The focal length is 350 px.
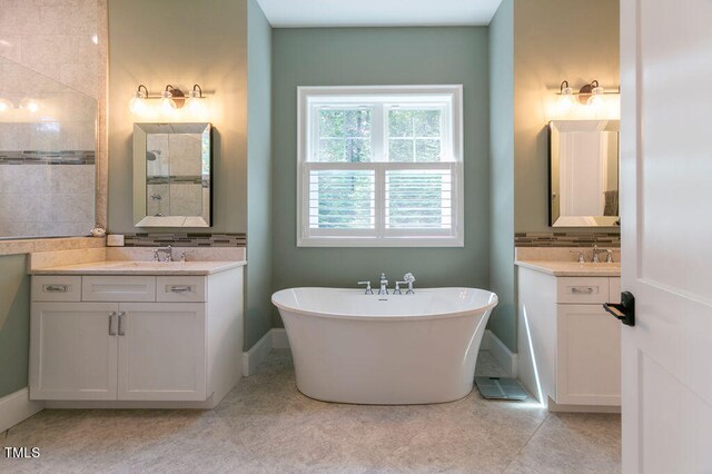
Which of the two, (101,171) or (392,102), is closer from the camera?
(101,171)

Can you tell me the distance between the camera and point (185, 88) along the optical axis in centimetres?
266

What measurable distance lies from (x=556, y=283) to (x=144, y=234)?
9.59 ft

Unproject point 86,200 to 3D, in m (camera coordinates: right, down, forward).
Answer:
(-2.05, -0.28, 2.64)

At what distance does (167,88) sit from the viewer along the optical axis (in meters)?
2.58

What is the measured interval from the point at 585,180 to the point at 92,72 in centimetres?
384

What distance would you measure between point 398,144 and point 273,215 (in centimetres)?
135

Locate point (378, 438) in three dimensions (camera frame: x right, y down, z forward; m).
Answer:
(0.12, 1.09, 1.87)

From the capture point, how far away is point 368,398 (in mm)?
2205

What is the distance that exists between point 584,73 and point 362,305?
2470mm

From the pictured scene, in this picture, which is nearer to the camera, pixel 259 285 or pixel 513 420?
pixel 513 420

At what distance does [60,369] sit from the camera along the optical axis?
2.06m

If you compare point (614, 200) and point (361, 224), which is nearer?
point (614, 200)

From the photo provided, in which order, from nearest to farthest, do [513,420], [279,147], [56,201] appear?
[513,420], [56,201], [279,147]

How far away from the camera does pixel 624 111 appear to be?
39.0 inches

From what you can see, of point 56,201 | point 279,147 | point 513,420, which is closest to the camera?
point 513,420

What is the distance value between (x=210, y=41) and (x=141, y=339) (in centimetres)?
218

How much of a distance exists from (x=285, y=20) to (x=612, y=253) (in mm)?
3274

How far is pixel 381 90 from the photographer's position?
3.17 m

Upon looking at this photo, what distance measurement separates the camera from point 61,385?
205 cm

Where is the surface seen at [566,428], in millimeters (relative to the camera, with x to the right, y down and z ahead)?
(1189, 1083, 1954)

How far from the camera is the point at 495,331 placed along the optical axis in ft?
9.95

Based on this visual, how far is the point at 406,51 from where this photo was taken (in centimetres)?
316
